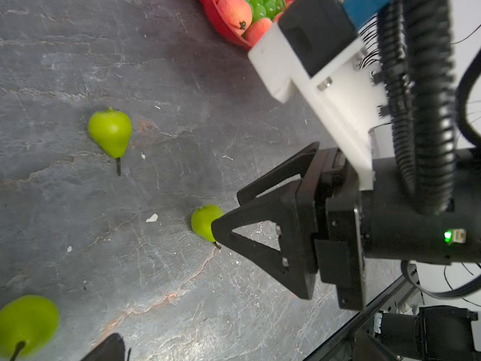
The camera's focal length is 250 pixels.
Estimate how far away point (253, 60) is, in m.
0.130
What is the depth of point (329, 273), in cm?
12.8
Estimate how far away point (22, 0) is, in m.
0.187
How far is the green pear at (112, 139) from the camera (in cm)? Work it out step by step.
True span ≈ 2.7 cm
Edges: (101, 147), (131, 126)
Span in the image = sqrt((131 - 101)^2 + (147 - 126)^2) = 37 px
Distance = focal length * true span / span in the image = 250 * 2.7 / 37 = 18.2 cm
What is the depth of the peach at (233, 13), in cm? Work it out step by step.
True span ≈ 3.3 cm
Edges: (226, 21), (245, 1)
Span in the image = sqrt((245 - 226)^2 + (21 - 1)^2) = 28 px
Distance = focal length * true span / span in the image = 250 * 3.3 / 28 = 29.5 cm
